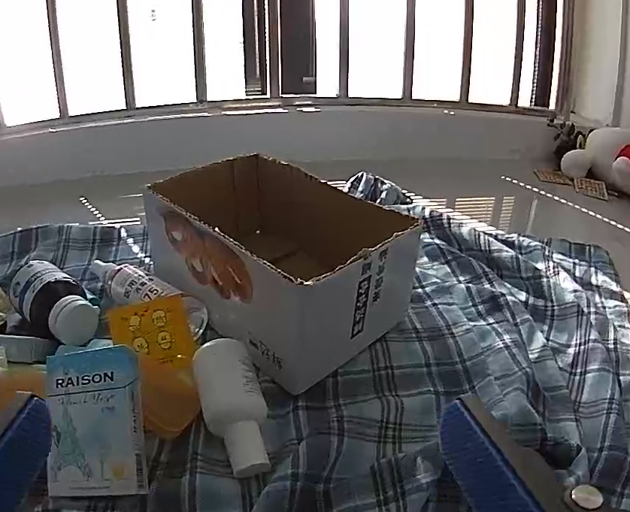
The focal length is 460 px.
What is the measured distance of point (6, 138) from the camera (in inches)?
24.10

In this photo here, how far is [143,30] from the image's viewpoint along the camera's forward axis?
2.077ft

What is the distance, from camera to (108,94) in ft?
2.20

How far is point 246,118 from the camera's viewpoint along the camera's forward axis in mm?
692

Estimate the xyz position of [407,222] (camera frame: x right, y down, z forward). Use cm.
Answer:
(7.1, -2.5, 34.9)

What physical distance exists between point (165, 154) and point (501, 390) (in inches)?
23.50

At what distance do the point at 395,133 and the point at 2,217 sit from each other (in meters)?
0.63

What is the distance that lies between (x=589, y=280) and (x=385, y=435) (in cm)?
32.8

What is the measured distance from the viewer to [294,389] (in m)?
0.30

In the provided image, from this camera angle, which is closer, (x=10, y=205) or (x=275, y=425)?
(x=275, y=425)

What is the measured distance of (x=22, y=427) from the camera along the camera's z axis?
77 millimetres

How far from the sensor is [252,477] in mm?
250

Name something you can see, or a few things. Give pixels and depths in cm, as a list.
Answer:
- yellow pouch [151,332]: 31.3 cm
- dark bottle [57,298]: 32.0 cm
- open cardboard box [305,242]: 45.4 cm
- white bottle [234,400]: 25.9 cm
- RAISON packet [95,422]: 22.1 cm

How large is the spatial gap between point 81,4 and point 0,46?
161mm

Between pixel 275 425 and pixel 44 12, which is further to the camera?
pixel 44 12

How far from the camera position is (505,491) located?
72mm

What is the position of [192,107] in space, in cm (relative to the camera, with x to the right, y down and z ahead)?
(-19.2, -24.0, 69.6)
